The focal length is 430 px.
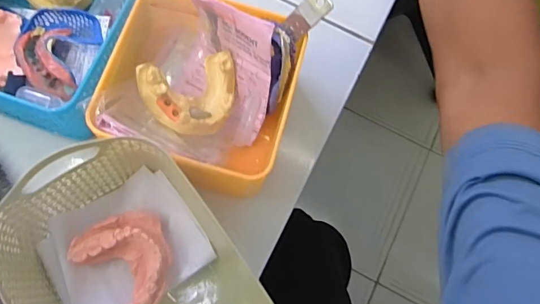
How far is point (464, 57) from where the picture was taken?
34.2cm

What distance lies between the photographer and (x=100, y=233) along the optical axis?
291 mm

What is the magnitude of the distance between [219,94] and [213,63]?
0.080ft

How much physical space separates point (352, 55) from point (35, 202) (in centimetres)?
28.7

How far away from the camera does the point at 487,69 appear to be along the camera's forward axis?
324 mm

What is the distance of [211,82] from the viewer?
0.328m

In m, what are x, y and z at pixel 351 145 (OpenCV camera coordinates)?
(0.230, -0.020, 1.260)

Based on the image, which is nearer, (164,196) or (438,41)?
(164,196)

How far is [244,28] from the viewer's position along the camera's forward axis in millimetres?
300

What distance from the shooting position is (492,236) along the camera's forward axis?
0.263 meters

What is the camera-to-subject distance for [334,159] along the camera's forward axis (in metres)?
1.292

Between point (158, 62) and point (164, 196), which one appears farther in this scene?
point (158, 62)

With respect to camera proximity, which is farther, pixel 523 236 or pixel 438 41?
pixel 438 41

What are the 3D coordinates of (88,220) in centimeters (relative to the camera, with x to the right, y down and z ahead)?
(-13.0, 4.9, 30.1)

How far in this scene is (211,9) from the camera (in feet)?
1.024

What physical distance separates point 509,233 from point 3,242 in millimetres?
294

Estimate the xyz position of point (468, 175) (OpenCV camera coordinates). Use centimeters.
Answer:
(12.7, 1.5, 28.9)

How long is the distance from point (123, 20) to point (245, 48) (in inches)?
3.57

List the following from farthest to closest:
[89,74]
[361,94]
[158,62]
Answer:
1. [361,94]
2. [158,62]
3. [89,74]

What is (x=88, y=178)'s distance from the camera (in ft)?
0.934

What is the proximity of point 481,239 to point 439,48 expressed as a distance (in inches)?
6.92

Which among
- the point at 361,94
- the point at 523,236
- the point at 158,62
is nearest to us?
the point at 523,236

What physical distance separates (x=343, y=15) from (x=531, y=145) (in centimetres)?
19.8
